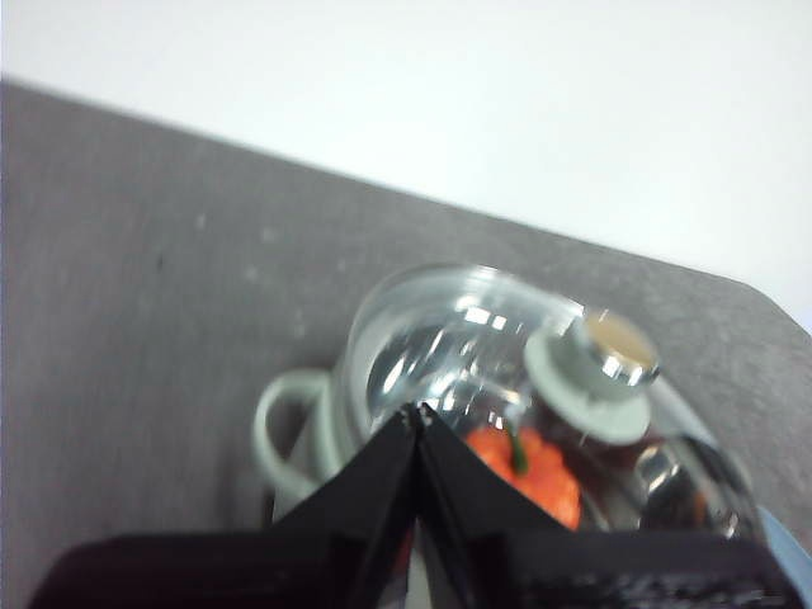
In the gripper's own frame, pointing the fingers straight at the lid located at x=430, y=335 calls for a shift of 1 centimeter right and 8 centimeters down.
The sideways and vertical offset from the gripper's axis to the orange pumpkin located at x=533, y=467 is 7 centimeters right and 13 centimeters down.
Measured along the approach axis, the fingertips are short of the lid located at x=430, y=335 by 23 centimeters.
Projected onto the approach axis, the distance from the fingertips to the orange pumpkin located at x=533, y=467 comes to 16 centimeters.
